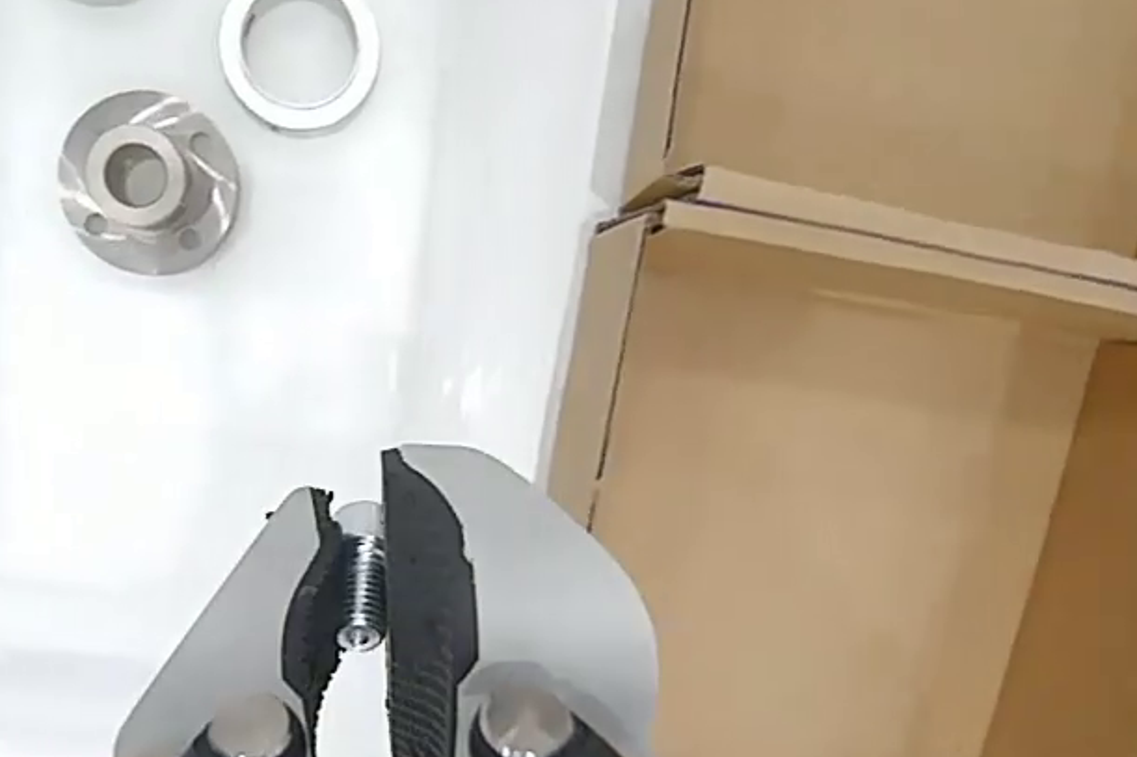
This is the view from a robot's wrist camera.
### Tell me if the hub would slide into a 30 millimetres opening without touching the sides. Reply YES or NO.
NO.

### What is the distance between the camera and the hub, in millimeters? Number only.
278

